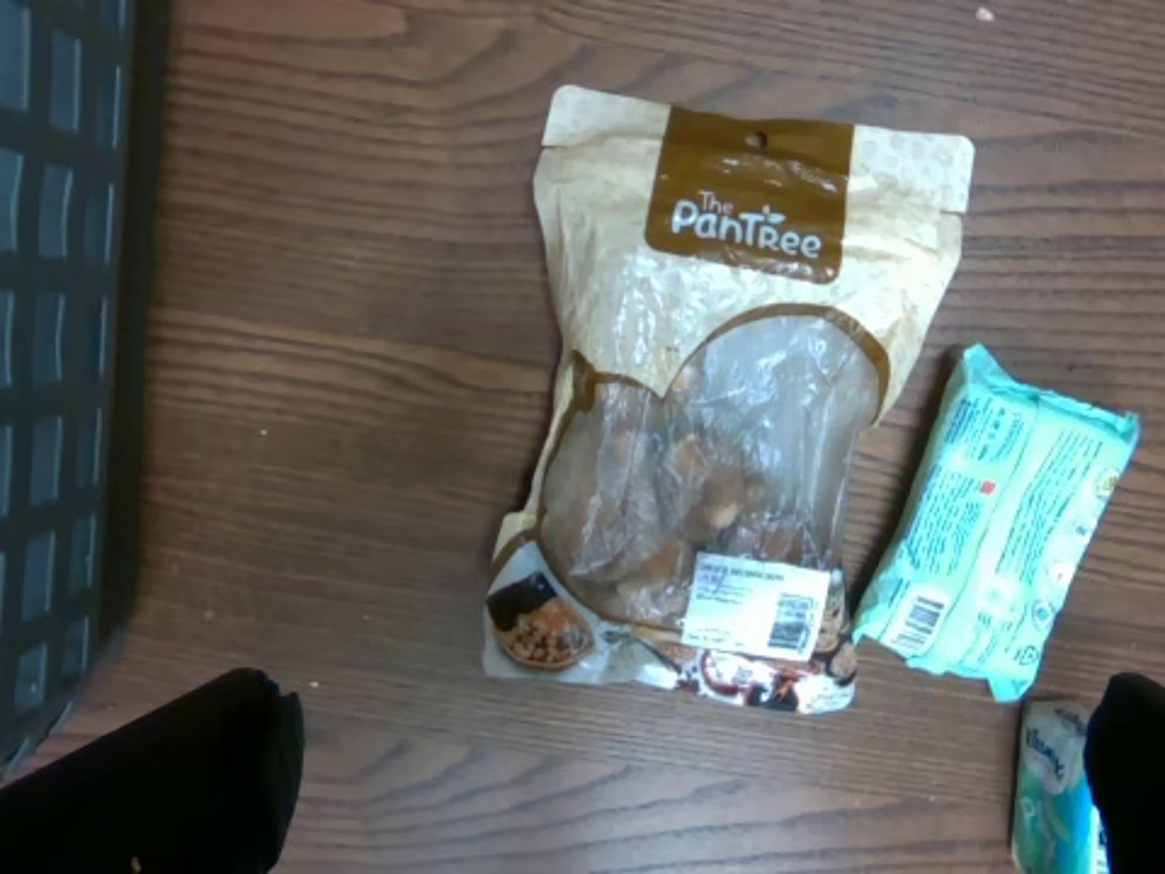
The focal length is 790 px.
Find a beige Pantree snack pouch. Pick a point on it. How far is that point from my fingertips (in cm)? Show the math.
Where the fingertips would meet: at (661, 717), depth ≈ 9.5 cm
Beige Pantree snack pouch: at (753, 239), depth ≈ 28.0 cm
Forward = object depth - fingertip depth = 28.0 - 9.5 = 18.5 cm
Right of the fingertips ≈ 3.1 cm
Down from the fingertips ≈ -10.5 cm
Distance = sqrt(forward^2 + right^2 + down^2) = sqrt(18.5^2 + 3.1^2 + (-10.5)^2) = 21.5 cm
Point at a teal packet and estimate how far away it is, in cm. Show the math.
Position in the image: (1030, 450)
Edge pixels: (929, 671), (1051, 393)
Size in the image = sqrt((1051 - 929)^2 + (671 - 393)^2) = 304 px
True size ≈ 11.7 cm
Depth = focal length * true size / size in the image = 790 * 11.7 / 304 = 30.4 cm
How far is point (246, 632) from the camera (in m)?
0.32
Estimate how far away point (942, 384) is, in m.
0.32
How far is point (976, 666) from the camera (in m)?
0.31
